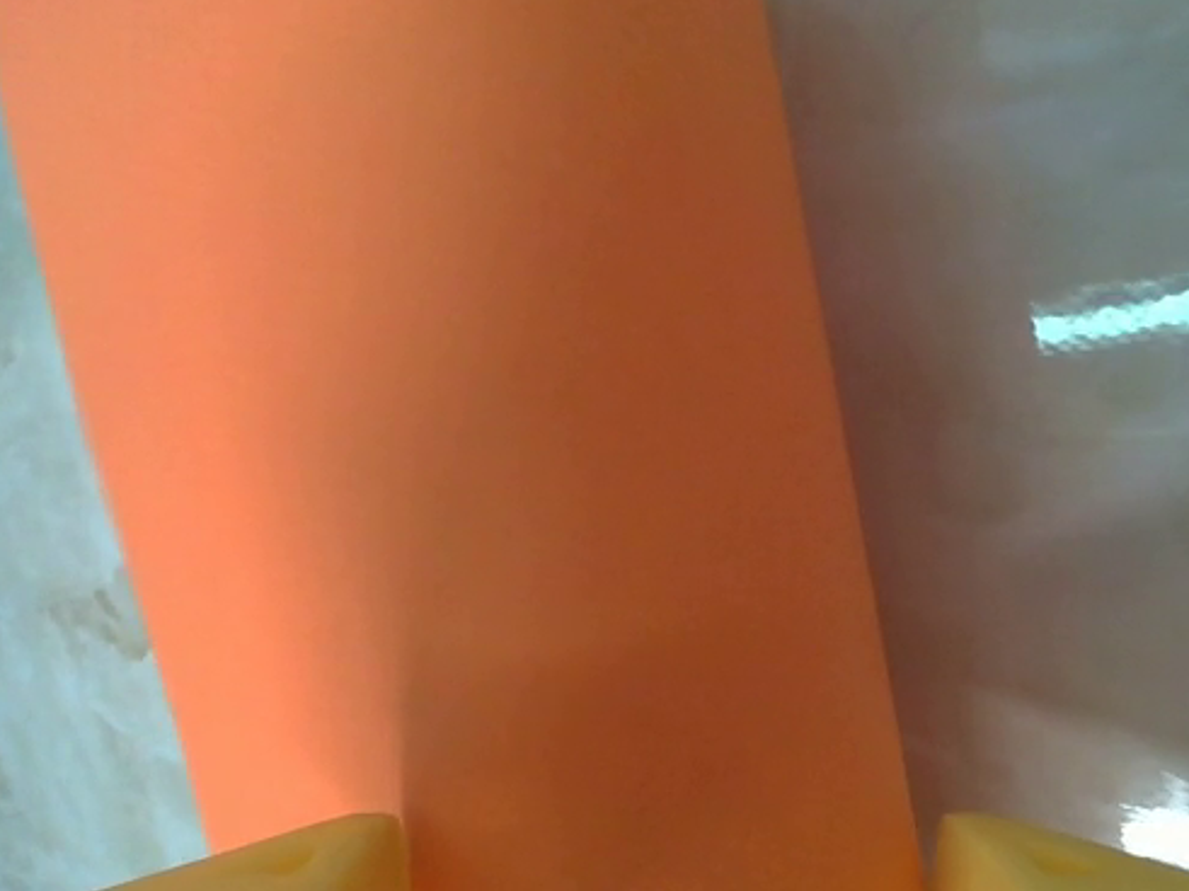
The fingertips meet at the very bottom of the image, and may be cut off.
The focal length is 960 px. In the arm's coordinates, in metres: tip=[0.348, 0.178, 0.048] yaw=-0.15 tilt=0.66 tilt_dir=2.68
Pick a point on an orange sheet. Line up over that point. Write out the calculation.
Orange sheet: pixel (415, 209)
Going straight down, the gripper lands at: (673, 858)
Gap right in the image ≈ -0.020 m
Gap up in the image ≈ 0.061 m
Image right, in the arm's axes = (cos(yaw), sin(yaw)) = (cos(-0.15), sin(-0.15)) = (0.989, -0.149)
Image up, in the arm's axes = (-sin(yaw), cos(yaw)) = (0.149, 0.989)
Move = gap right × image right + gap up × image up = -0.020 × (0.989, -0.149) + 0.061 × (0.149, 0.989) = (-0.011, 0.063) m
New position = tip + move = (0.348, 0.178) + (-0.011, 0.063) = (0.337, 0.241) m
Length of the move = √((-0.011)² + 0.063²) = 0.064 m
Already lined up (within 0.02 m)? 0.064 ≥ 0.02, so no
